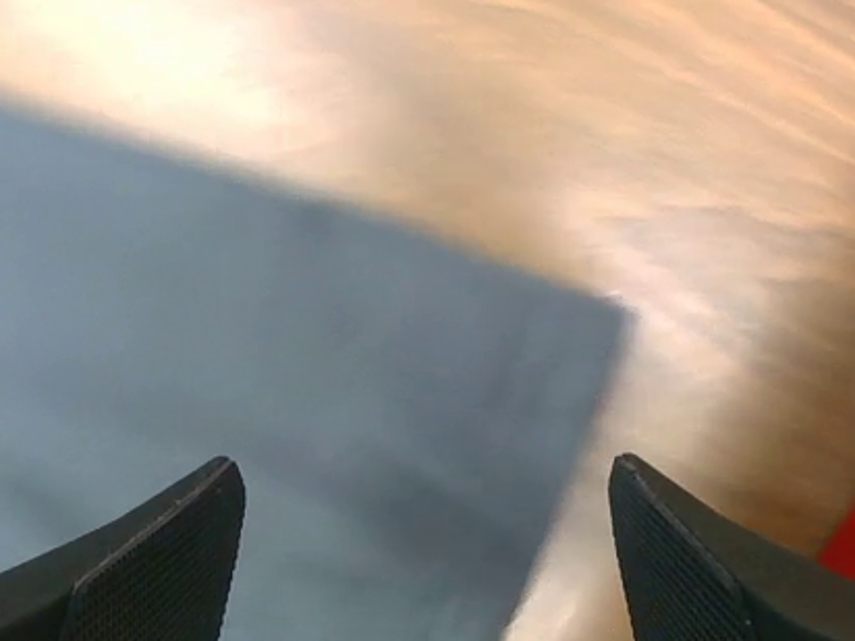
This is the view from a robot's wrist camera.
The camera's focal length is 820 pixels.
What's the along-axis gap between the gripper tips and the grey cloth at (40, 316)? 63 mm
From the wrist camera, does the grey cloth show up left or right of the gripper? left
